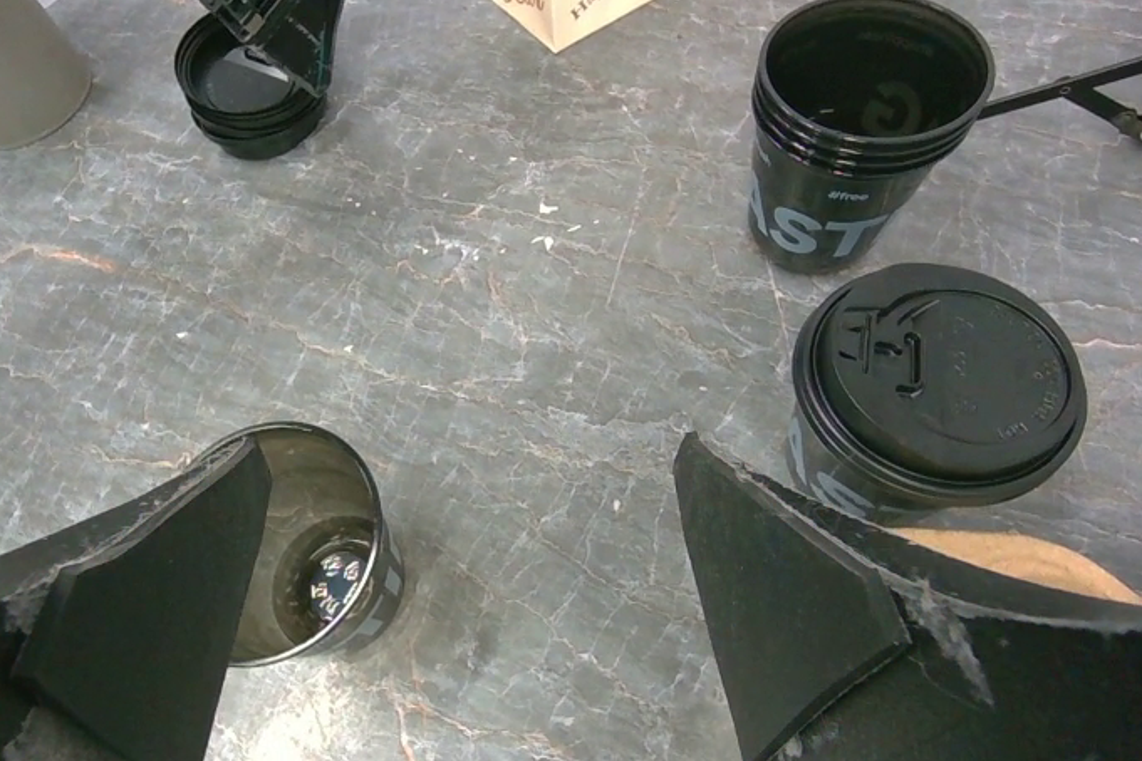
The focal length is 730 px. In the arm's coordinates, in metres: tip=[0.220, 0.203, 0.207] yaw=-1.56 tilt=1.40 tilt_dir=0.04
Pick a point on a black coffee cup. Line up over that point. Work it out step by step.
Black coffee cup: at (874, 86)
Going straight down, the gripper lands at: (542, 630)
Offset right in the image ≈ 0.172 m
Offset up in the image ≈ 0.227 m
Image right, in the arm's axes = (cos(yaw), sin(yaw)) = (cos(-1.56), sin(-1.56)) = (0.011, -1.000)
Image up, in the arm's axes = (-sin(yaw), cos(yaw)) = (1.000, 0.011)
Move = offset right × image right + offset up × image up = 0.172 × (0.011, -1.000) + 0.227 × (1.000, 0.011) = (0.229, -0.170) m
New position = tip + move = (0.220, 0.203) + (0.229, -0.170) = (0.449, 0.033) m
Distance to move = √(0.229² + (-0.170)²) = 0.285 m
Lined up to begin with (within 0.02 m)? 0.285 ≥ 0.02, so no
